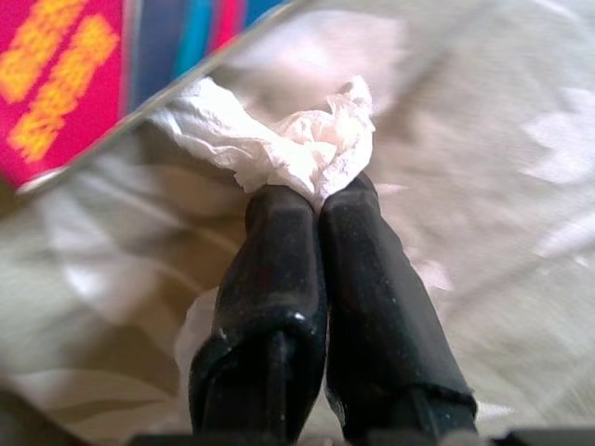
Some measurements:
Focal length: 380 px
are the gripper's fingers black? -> yes, both of the gripper's fingers are black.
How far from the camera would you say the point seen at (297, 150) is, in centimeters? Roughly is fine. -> Maybe 9 cm.
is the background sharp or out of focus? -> out of focus
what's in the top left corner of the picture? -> it's a blurry, flat, colorful item with red, yellow and blue on it.
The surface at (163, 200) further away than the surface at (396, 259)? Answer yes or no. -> Yes
